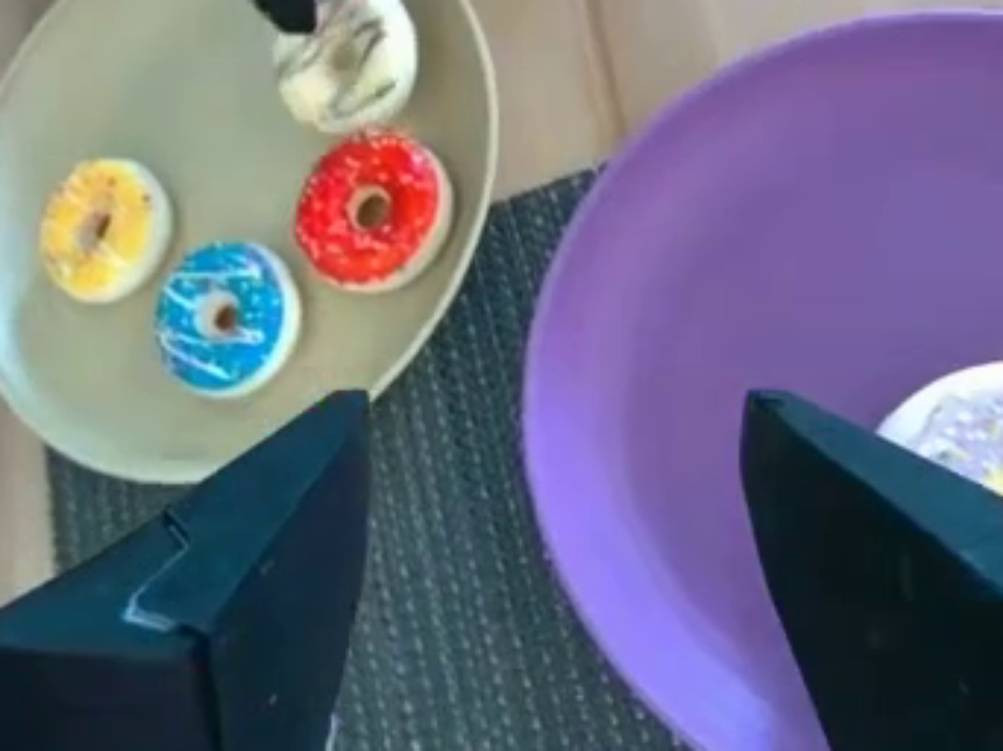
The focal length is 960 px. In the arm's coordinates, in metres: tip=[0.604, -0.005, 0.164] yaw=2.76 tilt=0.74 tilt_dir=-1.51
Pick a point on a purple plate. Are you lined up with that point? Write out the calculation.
Purple plate: at (948, 192)
Going straight down, the gripper lands at: (748, 522)
Gap right in the picture ≈ 0.059 m
Gap up in the picture ≈ 0.083 m
Picture right, in the arm's axes = (cos(yaw), sin(yaw)) = (cos(2.76), sin(2.76)) = (-0.928, 0.372)
Picture up, in the arm's axes = (-sin(yaw), cos(yaw)) = (-0.372, -0.928)
Move = gap right × picture right + gap up × picture up = 0.059 × (-0.928, 0.372) + 0.083 × (-0.372, -0.928) = (-0.086, -0.055) m
Target = tip + move = (0.604, -0.005) + (-0.086, -0.055) = (0.518, -0.060) m
Distance to move = √((-0.086)² + (-0.055)²) = 0.102 m
Lined up (within 0.02 m)? 0.102 ≥ 0.02, so no
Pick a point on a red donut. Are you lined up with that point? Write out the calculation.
Red donut: at (376, 195)
Going straight down, the gripper lands at: (748, 522)
Gap right in the picture ≈ -0.099 m
Gap up in the picture ≈ 0.096 m
Picture right, in the arm's axes = (cos(yaw), sin(yaw)) = (cos(2.76), sin(2.76)) = (-0.928, 0.372)
Picture up, in the arm's axes = (-sin(yaw), cos(yaw)) = (-0.372, -0.928)
Move = gap right × picture right + gap up × picture up = -0.099 × (-0.928, 0.372) + 0.096 × (-0.372, -0.928) = (0.056, -0.126) m
Target = tip + move = (0.604, -0.005) + (0.056, -0.126) = (0.660, -0.131) m
Distance to move = √(0.056² + (-0.126)²) = 0.138 m
Lined up (within 0.02 m)? 0.138 ≥ 0.02, so no
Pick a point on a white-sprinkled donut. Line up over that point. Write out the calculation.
White-sprinkled donut: at (227, 300)
Going straight down, the gripper lands at: (748, 522)
Gap right in the picture ≈ -0.148 m
Gap up in the picture ≈ 0.067 m
Picture right, in the arm's axes = (cos(yaw), sin(yaw)) = (cos(2.76), sin(2.76)) = (-0.928, 0.372)
Picture up, in the arm's axes = (-sin(yaw), cos(yaw)) = (-0.372, -0.928)
Move = gap right × picture right + gap up × picture up = -0.148 × (-0.928, 0.372) + 0.067 × (-0.372, -0.928) = (0.112, -0.117) m
Target = tip + move = (0.604, -0.005) + (0.112, -0.117) = (0.716, -0.122) m
Distance to move = √(0.112² + (-0.117)²) = 0.162 m
Lined up already (within 0.02 m)? 0.162 ≥ 0.02, so no
